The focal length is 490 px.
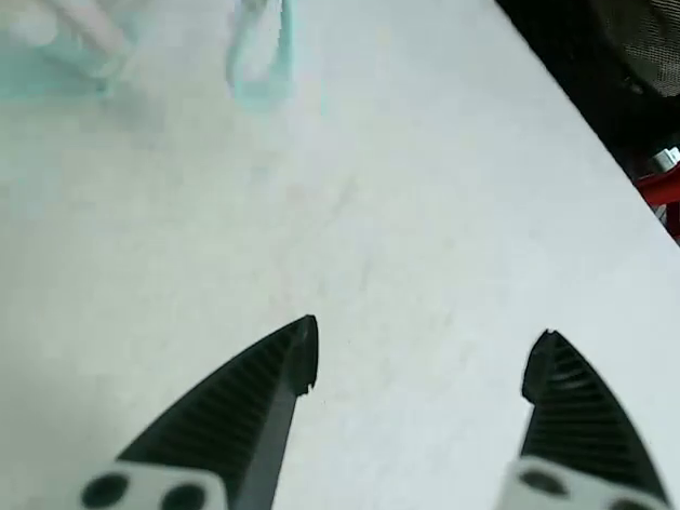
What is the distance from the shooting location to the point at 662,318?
1.435ft

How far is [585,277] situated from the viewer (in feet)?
1.353

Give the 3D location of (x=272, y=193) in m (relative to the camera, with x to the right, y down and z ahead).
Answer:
(-0.045, -0.041, 0.327)

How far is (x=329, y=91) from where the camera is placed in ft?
1.156

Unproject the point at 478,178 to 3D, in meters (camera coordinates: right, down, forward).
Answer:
(0.111, -0.061, 0.388)

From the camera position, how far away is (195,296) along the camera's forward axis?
30.0 cm

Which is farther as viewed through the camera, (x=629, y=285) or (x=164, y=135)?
(x=629, y=285)

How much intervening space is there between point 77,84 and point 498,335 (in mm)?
332

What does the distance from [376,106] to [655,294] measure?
12.06 inches

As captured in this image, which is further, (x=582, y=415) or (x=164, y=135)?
(x=164, y=135)

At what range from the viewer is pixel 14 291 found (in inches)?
10.52

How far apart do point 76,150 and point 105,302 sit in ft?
0.295

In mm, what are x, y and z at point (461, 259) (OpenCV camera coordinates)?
(93, 4, 371)

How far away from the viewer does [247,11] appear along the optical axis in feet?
1.105

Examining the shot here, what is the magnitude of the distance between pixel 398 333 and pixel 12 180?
0.253 meters

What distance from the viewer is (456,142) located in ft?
1.264

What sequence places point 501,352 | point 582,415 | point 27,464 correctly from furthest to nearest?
point 501,352 > point 27,464 > point 582,415

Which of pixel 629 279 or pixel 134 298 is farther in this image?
pixel 629 279

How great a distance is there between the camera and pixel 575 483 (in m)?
0.073

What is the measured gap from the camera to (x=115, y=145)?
296 mm

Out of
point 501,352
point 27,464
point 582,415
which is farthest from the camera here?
point 501,352

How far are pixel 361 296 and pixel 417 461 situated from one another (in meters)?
0.121

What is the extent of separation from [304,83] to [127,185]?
0.139m
